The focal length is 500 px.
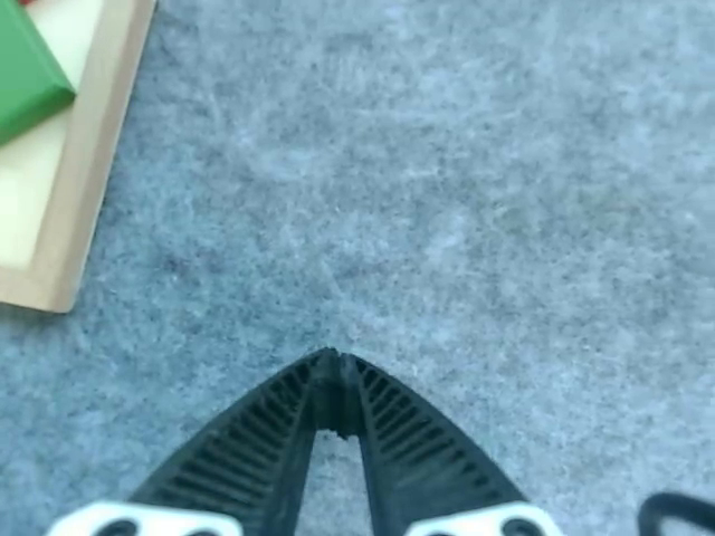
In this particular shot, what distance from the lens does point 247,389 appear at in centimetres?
13.2

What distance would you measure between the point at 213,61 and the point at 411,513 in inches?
5.02

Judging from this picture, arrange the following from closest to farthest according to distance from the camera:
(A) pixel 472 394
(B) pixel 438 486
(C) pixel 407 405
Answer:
(B) pixel 438 486 → (C) pixel 407 405 → (A) pixel 472 394

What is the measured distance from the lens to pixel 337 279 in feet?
0.44

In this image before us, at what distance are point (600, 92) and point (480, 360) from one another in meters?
0.08

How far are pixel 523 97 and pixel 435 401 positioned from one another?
85mm

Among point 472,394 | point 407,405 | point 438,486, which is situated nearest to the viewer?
point 438,486

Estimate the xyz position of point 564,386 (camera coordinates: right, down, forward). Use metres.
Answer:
(0.050, 0.030, 0.129)

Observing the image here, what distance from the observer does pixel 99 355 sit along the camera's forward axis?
13.5 centimetres

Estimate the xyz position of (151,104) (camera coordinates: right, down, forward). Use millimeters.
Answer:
(-62, -47, 144)

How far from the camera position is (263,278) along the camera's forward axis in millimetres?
136

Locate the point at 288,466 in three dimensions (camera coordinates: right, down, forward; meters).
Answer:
(-0.015, 0.035, 0.090)

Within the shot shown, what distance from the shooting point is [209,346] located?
0.440ft

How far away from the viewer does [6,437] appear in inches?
5.22

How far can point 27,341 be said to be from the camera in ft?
0.45

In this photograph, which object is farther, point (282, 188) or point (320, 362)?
point (282, 188)

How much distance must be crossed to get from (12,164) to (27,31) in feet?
0.12

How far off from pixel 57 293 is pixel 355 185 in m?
0.08

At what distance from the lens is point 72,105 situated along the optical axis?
0.14 metres

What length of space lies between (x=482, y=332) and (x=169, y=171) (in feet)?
0.32

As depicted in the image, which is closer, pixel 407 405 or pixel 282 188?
pixel 407 405

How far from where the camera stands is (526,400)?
5.09 inches

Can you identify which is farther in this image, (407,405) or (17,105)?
(17,105)
